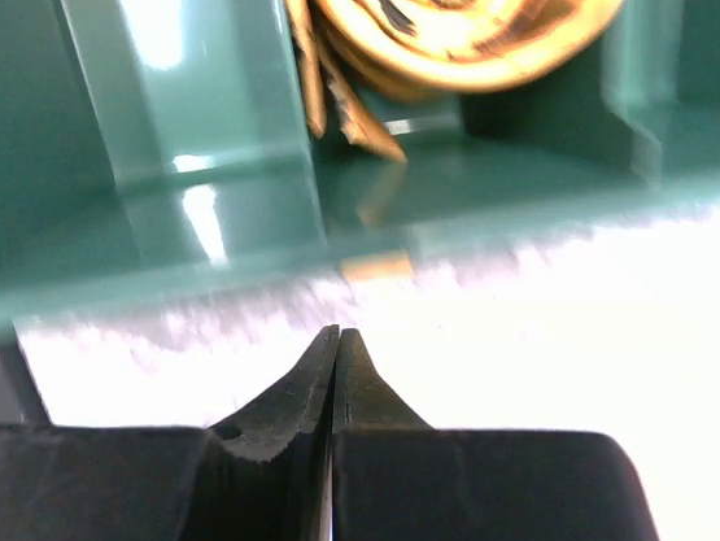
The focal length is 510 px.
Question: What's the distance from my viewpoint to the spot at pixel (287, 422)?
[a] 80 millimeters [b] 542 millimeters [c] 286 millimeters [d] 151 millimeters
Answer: a

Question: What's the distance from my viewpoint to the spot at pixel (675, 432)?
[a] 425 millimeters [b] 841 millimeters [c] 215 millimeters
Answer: c

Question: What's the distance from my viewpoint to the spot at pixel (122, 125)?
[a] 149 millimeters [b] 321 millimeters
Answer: a

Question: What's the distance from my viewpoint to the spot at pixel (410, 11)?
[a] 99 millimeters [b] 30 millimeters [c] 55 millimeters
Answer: a

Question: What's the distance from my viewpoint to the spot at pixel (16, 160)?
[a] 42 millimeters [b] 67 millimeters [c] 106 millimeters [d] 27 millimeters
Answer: c

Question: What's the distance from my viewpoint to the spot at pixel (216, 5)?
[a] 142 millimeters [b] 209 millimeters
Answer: a

